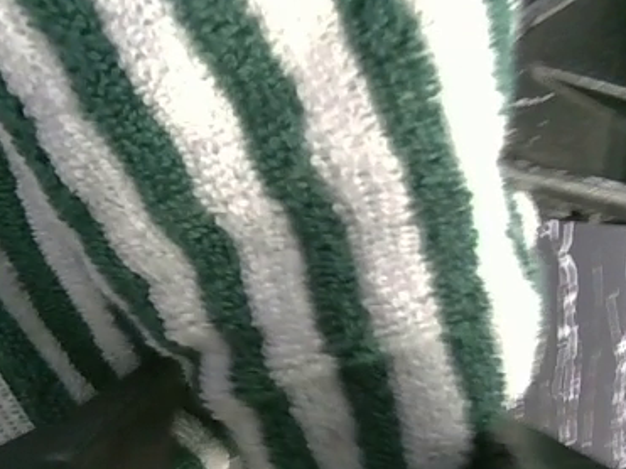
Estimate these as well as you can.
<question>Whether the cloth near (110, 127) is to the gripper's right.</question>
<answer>No.</answer>
